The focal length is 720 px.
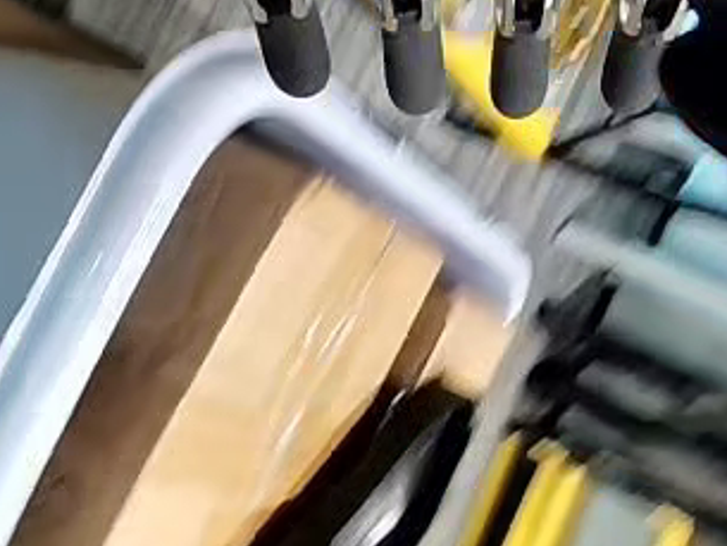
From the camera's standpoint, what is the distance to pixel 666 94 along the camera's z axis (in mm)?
76

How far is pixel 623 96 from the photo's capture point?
0.129 m

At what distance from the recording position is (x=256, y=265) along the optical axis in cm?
30.5

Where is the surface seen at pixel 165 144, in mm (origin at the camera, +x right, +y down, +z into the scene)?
(-66, -45, 271)

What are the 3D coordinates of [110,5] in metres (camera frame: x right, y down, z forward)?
(-0.225, -0.245, 0.728)

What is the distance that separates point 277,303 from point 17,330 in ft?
0.298

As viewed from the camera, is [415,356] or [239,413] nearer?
[239,413]

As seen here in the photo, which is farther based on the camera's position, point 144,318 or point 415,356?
point 415,356

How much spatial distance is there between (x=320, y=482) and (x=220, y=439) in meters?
0.088

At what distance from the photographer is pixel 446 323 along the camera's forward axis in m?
0.444

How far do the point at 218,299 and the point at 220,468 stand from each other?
79 mm

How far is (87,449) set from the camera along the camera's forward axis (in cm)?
32.0

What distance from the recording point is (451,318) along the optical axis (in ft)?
1.458

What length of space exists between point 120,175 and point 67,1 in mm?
495

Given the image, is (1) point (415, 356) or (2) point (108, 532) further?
(1) point (415, 356)

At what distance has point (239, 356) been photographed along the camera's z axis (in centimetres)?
31.6

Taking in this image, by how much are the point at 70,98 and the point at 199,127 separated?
90mm

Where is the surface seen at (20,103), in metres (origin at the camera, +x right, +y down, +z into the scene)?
(-0.143, -0.072, 0.347)

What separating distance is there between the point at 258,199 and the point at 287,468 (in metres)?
0.138

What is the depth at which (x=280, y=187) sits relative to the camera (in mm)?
308

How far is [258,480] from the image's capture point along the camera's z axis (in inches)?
13.96
